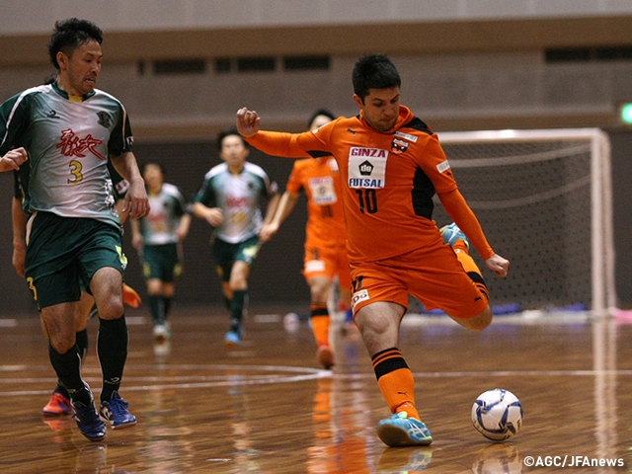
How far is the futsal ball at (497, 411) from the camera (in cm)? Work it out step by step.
Edge pixels: (470, 414), (523, 414)
Real span ~ 21.9 cm
Apparent span = 523 - 470 = 53 px
Focal length ~ 2050 px
Depth = focal length * real span / apparent span = 2050 * 21.9 / 53 = 847.1 cm
